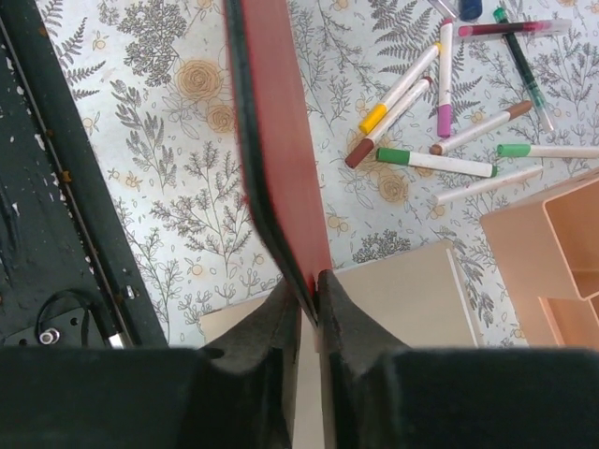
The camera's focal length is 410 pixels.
Along the camera's viewing axis, the tan board at pixel (420, 297) is 0.372 metres out.
Along the camera's viewing axis, the surface at (75, 243) is 0.343 metres out.
Along the camera's viewing axis, the desk at pixel (153, 140) is 0.363 metres out.
Along the camera's viewing axis, the surface at (59, 122) is 0.356 metres out.
Along the camera's viewing axis, the surface at (501, 272) is 0.392 metres out.
Along the camera's viewing axis, the surface at (39, 284) is 0.335 metres out.
When the surface at (320, 409) and the surface at (445, 214) are compared by camera distance, the farther is the surface at (445, 214).
The image puts the surface at (151, 125) at a depth of 0.365 metres.
